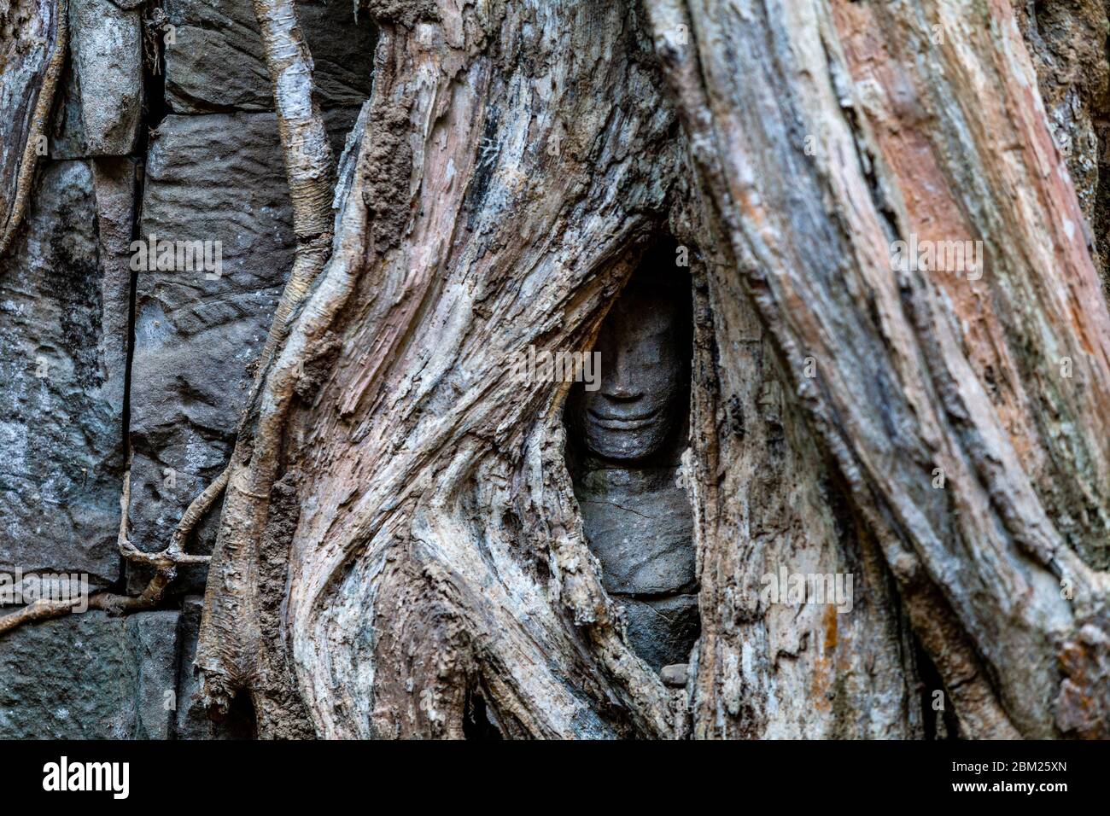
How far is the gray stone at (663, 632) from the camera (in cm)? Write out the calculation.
Opposite edges: (625, 627), (700, 627)
Actual size ≈ 19.0 cm
Size in the image = 700 − 625 = 75 px
Focal length ≈ 970 px
Depth = focal length × actual size ÷ size in the image = 970 × 19.0 ÷ 75 = 245.7 cm
